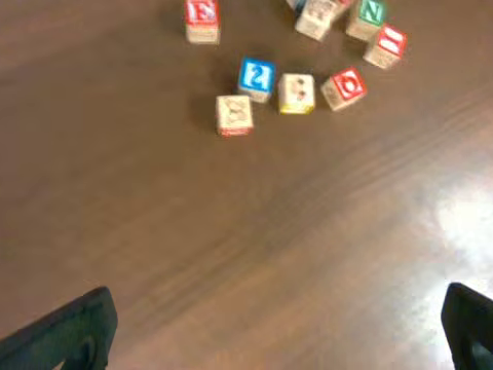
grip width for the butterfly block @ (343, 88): 1.6 in
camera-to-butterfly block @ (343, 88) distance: 13.4 in
